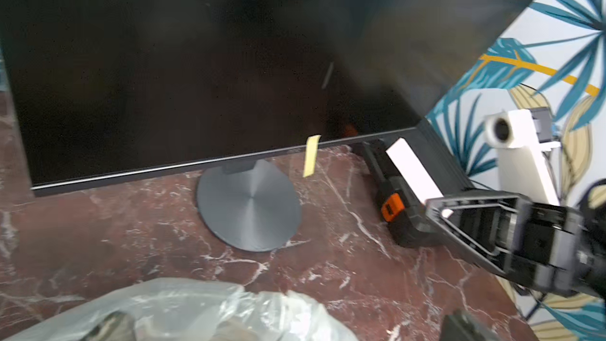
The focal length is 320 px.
[request] how much to move the arm left or right and up or down so it lines up with the monitor at (232, 4)
(Unit: inches)
[reply] 1.6 inches to the left, 2.5 inches up
[request] Along the approach direction, how far is the yellow sticky note at (314, 138) past the fingertips in inches?
[reply] around 14.6 inches
[request] lateral delta fingertips to the yellow sticky note at (314, 138)
(Unit: inches)
[reply] 1.7 inches to the right
[request] i need the depth for the monitor at (232, 4)
(Unit: inches)
[reply] around 9.4 inches
